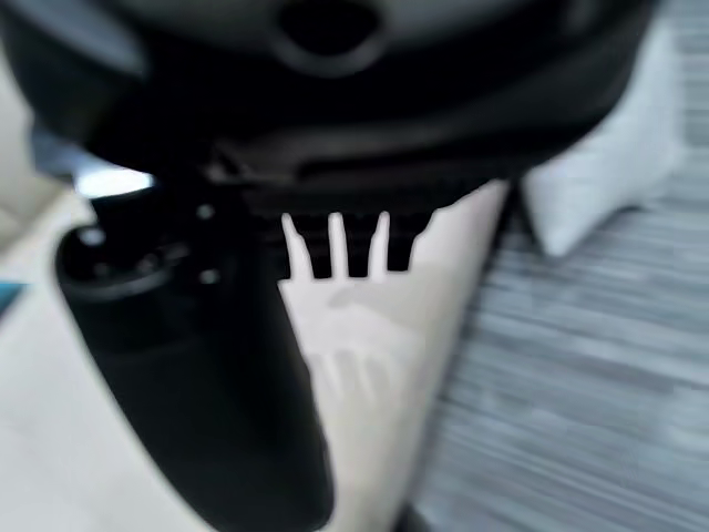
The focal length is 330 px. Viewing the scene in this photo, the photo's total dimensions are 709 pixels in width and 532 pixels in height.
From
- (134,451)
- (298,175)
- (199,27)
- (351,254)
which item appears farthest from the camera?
(134,451)

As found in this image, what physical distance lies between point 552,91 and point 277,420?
0.082 metres

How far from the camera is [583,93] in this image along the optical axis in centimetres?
5.0

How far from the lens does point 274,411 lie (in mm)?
77

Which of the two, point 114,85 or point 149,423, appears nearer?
point 114,85

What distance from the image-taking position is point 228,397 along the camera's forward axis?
0.226 feet

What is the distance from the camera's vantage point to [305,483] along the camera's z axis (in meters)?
0.091

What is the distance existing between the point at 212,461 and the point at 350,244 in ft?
0.267

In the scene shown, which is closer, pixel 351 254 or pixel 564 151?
pixel 564 151

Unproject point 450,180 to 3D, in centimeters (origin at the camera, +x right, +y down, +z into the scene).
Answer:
(1.9, -1.9, 6.6)

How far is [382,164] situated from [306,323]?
0.722ft

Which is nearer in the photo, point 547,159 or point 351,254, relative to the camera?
point 547,159

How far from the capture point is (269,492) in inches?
3.39

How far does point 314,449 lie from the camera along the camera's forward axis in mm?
90

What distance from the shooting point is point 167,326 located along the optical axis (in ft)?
0.194

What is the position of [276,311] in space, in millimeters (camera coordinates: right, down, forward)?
(-17, 8, 76)

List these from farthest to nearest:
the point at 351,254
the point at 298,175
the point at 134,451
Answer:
1. the point at 134,451
2. the point at 351,254
3. the point at 298,175

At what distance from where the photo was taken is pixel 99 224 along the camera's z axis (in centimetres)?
6.1

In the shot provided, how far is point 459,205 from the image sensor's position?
333mm

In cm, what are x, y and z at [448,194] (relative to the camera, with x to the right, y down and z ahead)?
(2.1, -1.8, 7.4)

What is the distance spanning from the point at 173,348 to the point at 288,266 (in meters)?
0.068

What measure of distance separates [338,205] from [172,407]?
0.176 feet

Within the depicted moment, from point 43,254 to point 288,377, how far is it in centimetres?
61.5
